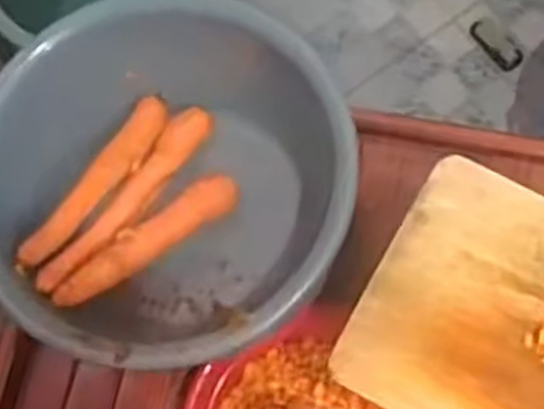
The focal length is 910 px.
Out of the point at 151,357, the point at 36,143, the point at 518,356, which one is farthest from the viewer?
the point at 36,143

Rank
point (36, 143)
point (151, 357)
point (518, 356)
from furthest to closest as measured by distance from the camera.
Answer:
1. point (36, 143)
2. point (151, 357)
3. point (518, 356)

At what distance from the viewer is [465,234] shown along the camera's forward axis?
0.622m

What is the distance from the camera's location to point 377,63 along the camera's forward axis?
152.5 cm

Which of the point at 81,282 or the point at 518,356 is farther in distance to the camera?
the point at 81,282

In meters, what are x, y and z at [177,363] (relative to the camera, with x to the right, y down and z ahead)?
(-0.070, 0.119, 0.701)

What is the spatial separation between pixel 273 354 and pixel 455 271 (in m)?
0.235

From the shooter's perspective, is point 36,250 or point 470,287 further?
point 36,250

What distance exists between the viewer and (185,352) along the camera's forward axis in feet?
2.294

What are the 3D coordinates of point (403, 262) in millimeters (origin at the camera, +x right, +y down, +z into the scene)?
(91, 40, 624)

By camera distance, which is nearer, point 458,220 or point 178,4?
point 458,220

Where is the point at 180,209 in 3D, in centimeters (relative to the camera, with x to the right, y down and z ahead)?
(-8.0, 0.4, 82.0)

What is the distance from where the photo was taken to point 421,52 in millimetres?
1529

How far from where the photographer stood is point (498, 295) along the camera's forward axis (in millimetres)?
612

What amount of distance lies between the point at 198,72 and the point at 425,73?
755 millimetres

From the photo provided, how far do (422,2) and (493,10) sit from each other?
0.406 feet

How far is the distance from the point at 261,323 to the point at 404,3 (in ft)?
3.287

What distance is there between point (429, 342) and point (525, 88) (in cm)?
99.7

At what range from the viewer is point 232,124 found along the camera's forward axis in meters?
0.864

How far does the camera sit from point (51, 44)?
2.486ft

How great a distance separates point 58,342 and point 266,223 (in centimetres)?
23.0

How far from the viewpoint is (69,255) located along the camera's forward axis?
2.519 ft

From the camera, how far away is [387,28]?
5.045ft
